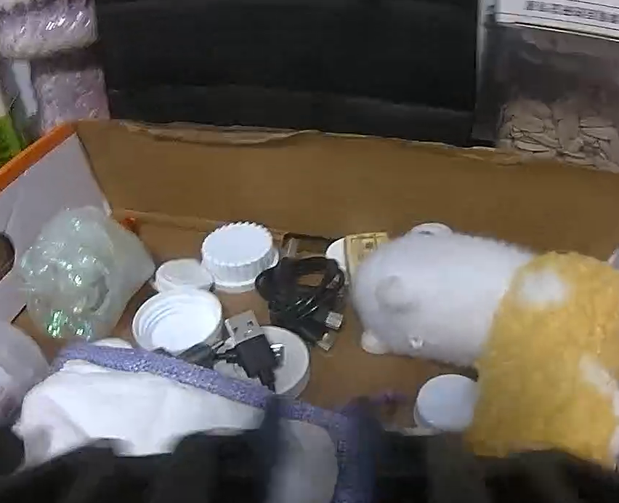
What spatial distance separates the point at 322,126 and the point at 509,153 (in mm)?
132

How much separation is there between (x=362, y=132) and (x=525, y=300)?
17.3cm

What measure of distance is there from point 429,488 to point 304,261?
0.634ft

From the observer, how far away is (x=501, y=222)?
0.252 meters

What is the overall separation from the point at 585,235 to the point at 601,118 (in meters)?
0.081

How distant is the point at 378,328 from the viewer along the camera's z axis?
0.714ft

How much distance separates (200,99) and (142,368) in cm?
21.7

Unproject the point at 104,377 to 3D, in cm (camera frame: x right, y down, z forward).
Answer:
(-7.2, 4.3, 17.6)

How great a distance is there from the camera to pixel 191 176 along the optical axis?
29.7cm

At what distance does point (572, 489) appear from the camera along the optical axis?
0.070 m

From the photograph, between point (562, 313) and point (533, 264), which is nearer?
point (562, 313)

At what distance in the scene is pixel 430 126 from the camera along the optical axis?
1.004ft

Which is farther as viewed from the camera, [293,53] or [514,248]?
[293,53]

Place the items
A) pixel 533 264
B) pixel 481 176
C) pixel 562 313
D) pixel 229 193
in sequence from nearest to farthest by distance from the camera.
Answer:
1. pixel 562 313
2. pixel 533 264
3. pixel 481 176
4. pixel 229 193

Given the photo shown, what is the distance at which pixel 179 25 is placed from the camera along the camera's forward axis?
1.055 feet

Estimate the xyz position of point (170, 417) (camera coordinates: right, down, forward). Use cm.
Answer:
(-4.4, 5.1, 16.0)

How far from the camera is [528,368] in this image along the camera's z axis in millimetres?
165

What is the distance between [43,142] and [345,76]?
0.587 ft

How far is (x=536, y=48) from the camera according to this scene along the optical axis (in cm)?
25.9

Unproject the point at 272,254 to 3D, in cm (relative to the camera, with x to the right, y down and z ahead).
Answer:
(-1.9, 0.1, 27.6)

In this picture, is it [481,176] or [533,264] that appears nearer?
[533,264]

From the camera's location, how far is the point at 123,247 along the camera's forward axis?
24.0cm

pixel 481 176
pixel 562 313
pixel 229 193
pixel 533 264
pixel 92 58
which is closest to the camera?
pixel 562 313
